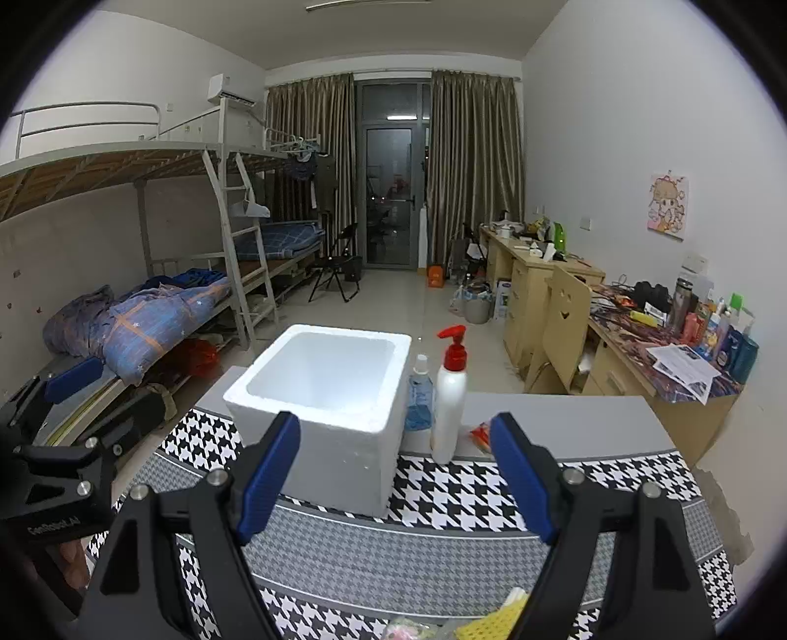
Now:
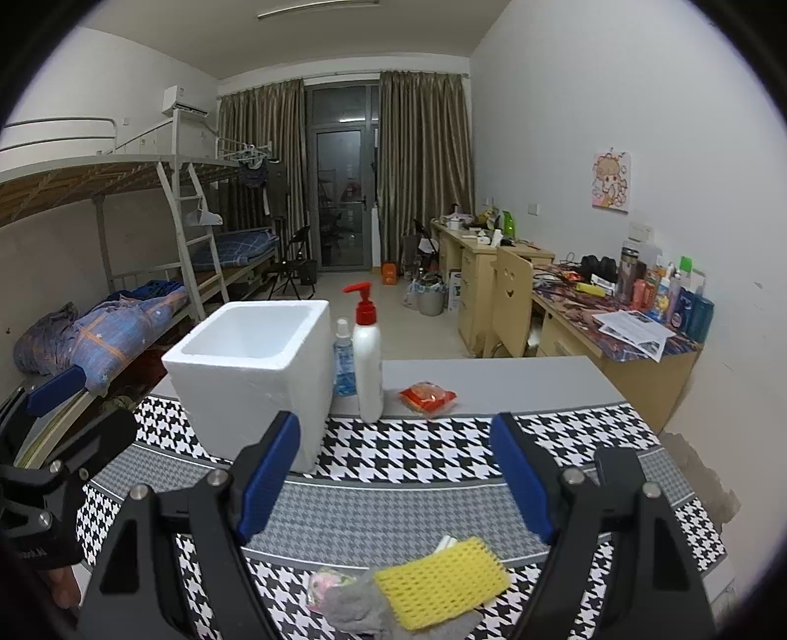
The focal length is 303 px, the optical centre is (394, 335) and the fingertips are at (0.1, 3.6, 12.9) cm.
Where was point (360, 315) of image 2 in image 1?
[449, 360]
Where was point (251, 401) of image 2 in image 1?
[334, 455]
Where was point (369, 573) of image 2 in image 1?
[447, 627]
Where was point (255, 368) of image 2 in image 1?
[344, 427]
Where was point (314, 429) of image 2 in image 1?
[388, 471]
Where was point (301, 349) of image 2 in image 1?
[393, 405]
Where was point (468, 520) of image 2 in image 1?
[533, 570]
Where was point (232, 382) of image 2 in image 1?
[315, 437]
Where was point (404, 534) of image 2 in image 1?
[475, 583]
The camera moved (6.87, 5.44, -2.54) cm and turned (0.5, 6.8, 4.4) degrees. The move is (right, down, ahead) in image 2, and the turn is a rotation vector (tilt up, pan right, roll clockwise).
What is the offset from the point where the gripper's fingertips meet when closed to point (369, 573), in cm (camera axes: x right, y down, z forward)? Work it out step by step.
Same point in image 1: (447, 627)
Lens distortion: too large to triangulate
Depth ≈ 19.9 cm
Right of the camera ≈ -2.1 cm
Down from the camera ≈ 20.4 cm
From the fingertips = (right, down, depth) - fingertips = (-2.1, 20.4, 19.9) - (0.1, 3.6, 12.9) = (-2.2, 16.8, 7.0) cm
Would the fingertips close on that exact spot? no
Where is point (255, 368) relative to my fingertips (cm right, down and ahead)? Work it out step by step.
Same point in image 1: (344, 427)
Lens distortion: small
Corrected for the turn = (344, 427) rotated by (-0.5, -6.8, -4.4) degrees = (314, 437)
Disparity in y = 437 - 368 = 69 px
Pixels from centre = 437 - 335 = 102 px
Depth = (focal length * move down - pixels from centre * move ahead) / disparity = (303 * 5.44 - 102 * (-2.54)) / 69 = (1648.32 - (-259.08)) / 69 = 1907.4 / 69 = 27.6 cm
Right of the camera ≈ -13.8 cm
Down from the camera ≈ 3.3 cm
From the fingertips = (right, down, depth) - fingertips = (-13.8, 3.3, 27.6) - (0.1, 3.6, 12.9) = (-13.9, -0.3, 14.7) cm
Would the fingertips close on that exact spot? no
